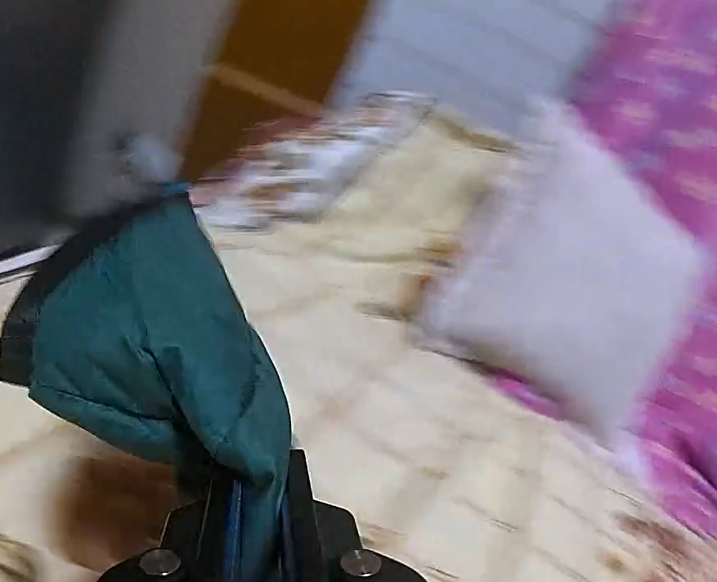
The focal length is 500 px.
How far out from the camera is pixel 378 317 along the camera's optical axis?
617mm

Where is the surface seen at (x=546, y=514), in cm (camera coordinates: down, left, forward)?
(21.2, -19.5, 44.0)

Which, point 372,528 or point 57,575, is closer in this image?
point 57,575

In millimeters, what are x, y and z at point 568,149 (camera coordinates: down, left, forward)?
(-200, -301, 647)

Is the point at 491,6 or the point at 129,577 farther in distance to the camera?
the point at 491,6

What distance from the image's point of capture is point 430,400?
1.679ft

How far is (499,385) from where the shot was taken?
0.644 metres

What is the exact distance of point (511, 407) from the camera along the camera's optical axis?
588mm

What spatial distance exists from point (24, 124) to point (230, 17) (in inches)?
21.33

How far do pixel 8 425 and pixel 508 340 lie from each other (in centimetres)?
58.1

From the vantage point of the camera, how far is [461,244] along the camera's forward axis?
72.5 cm

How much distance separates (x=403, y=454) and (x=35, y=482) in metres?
0.292

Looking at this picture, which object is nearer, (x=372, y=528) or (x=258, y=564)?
(x=258, y=564)

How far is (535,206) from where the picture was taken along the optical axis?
64.9 centimetres

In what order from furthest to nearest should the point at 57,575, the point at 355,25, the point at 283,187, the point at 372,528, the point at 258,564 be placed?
the point at 355,25, the point at 283,187, the point at 372,528, the point at 57,575, the point at 258,564

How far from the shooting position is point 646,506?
0.563 metres

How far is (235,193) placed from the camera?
709 millimetres

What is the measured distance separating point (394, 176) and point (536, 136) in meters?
0.232

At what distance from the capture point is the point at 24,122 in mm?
932

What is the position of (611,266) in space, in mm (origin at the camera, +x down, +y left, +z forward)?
(-40, -356, 642)

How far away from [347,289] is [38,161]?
95.4cm

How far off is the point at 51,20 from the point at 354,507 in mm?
1065

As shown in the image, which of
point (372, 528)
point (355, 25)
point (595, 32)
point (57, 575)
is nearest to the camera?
point (57, 575)
